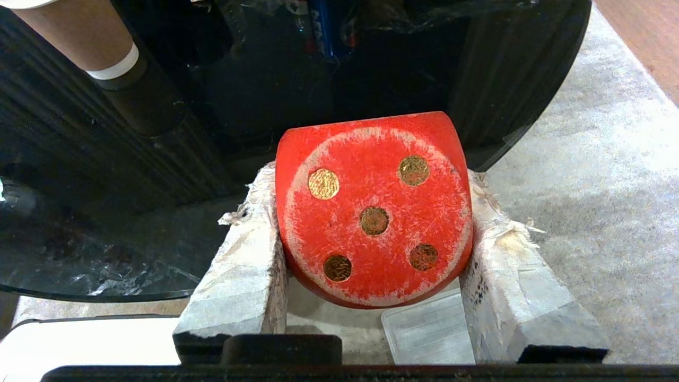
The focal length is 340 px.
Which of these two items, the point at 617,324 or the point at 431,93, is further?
the point at 617,324

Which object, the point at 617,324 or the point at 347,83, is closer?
the point at 347,83

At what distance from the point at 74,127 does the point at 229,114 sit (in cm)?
16.2

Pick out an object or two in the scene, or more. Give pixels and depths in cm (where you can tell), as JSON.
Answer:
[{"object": "black round worktop", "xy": [159, 159], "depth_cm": 31.7}, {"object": "red die", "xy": [374, 211]}]

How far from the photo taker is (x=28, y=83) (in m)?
0.38

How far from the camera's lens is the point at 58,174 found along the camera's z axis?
318mm

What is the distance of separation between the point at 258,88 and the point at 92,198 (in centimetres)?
18.2

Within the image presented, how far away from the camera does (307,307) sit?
2.159 ft

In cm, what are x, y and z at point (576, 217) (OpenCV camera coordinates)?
(47.8, 4.9, 68.6)

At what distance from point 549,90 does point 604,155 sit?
56.6 centimetres

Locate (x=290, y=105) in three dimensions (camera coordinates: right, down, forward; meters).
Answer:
(-0.049, -0.086, 0.335)

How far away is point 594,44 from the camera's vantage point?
87.7 cm

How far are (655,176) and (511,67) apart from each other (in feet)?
2.05

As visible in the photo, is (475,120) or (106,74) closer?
(475,120)

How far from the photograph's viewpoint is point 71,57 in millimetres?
341

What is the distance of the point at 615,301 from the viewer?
2.014 feet

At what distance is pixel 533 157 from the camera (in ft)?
2.47

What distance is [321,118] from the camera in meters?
0.33
